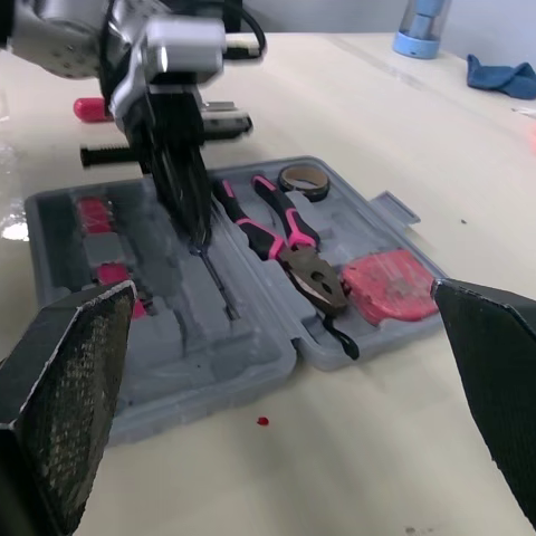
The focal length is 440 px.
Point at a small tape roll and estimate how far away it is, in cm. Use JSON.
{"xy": [306, 175], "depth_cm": 37.3}
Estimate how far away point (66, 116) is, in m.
0.462
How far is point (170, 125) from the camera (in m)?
0.279
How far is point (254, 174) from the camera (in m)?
0.366
